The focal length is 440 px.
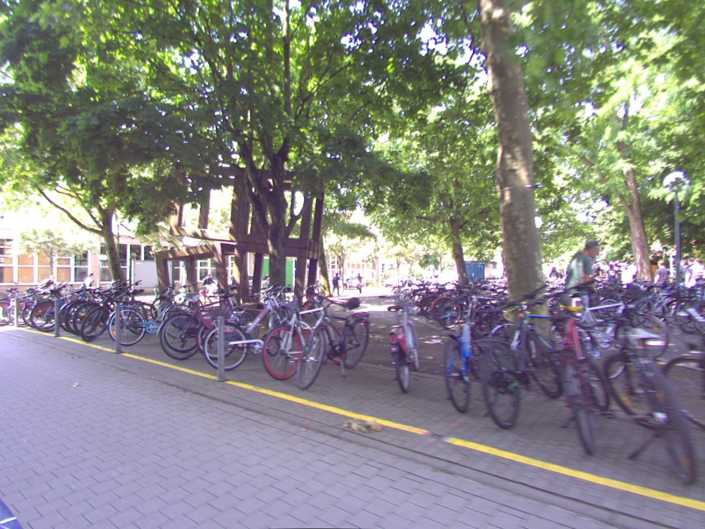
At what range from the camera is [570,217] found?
46750mm

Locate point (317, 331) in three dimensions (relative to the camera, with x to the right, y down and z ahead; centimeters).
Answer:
(-81, 151, 1010)

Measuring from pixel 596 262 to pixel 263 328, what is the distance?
7.46 m

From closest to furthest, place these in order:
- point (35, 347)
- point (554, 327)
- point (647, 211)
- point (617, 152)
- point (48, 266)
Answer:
point (554, 327)
point (35, 347)
point (617, 152)
point (647, 211)
point (48, 266)

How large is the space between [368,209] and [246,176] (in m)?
5.30

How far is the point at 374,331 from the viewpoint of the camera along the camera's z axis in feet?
32.6

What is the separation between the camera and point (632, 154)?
994 inches

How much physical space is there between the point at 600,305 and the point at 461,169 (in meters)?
6.70

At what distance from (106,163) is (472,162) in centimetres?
940

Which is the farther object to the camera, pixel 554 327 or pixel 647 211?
pixel 647 211

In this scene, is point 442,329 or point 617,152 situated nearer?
point 442,329

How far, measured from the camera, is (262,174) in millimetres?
10940

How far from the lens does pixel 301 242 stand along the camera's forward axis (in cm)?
1284

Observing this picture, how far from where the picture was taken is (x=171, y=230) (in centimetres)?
1324

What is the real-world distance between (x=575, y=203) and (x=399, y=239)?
23327 millimetres

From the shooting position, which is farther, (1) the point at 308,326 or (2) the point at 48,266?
(2) the point at 48,266

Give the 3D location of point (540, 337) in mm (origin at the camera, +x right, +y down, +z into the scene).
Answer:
(2380, 899, 5786)

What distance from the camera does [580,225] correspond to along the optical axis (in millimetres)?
43614

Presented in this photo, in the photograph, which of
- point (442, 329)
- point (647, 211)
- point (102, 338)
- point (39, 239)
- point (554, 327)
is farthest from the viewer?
point (647, 211)

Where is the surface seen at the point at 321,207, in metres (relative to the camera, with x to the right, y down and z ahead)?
(-1.05, -1.87, 14.82)

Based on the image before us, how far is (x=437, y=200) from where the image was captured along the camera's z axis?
41.2 ft

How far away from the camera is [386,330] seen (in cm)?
1071

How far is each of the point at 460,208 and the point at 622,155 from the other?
850cm
